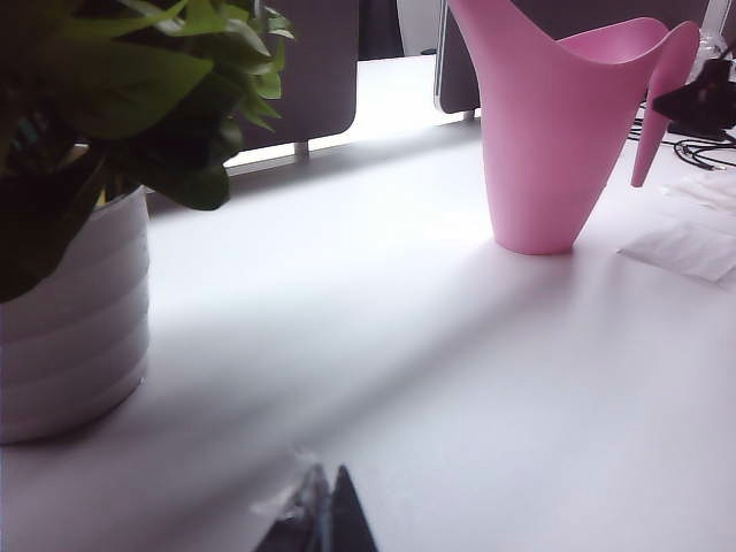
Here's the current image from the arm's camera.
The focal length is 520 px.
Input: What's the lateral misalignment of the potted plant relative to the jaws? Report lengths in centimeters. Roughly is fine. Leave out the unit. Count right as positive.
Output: -9
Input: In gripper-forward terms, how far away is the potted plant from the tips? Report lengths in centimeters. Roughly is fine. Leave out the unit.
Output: 13
